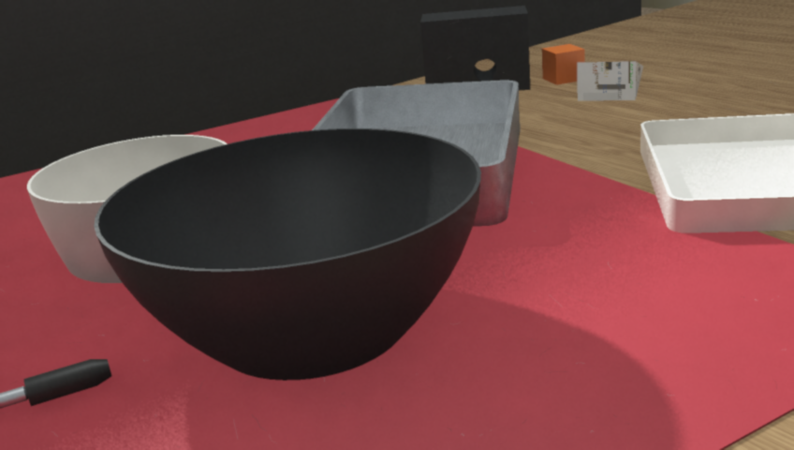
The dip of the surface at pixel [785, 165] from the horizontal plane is 0 degrees.
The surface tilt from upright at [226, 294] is 12 degrees.
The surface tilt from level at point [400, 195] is 63 degrees.
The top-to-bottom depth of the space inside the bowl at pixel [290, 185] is 6.4 cm.
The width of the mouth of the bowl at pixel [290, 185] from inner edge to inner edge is 16.8 cm.
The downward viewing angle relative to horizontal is 23 degrees.
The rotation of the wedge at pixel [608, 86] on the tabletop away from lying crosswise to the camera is 72 degrees.
